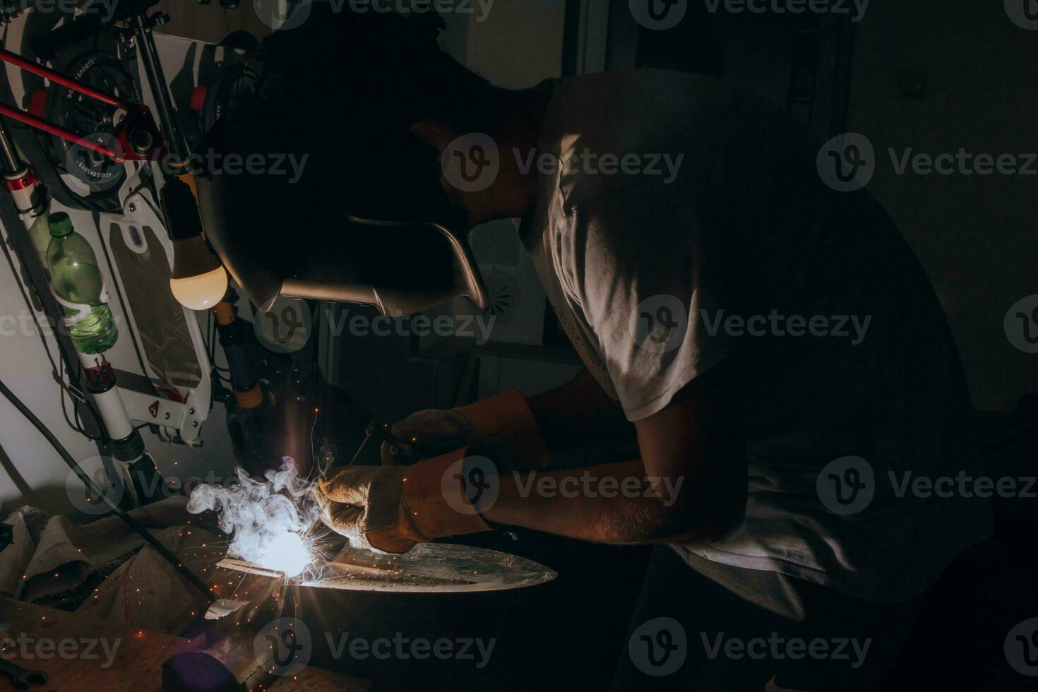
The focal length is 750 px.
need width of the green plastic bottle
Approximately 7.3 centimetres.
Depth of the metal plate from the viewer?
Approximately 97.3 centimetres.
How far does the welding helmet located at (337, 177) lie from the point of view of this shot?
Approximately 68.1 centimetres.
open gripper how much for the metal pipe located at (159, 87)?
Approximately 2.1 centimetres.
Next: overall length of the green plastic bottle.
Approximately 20.1 centimetres.
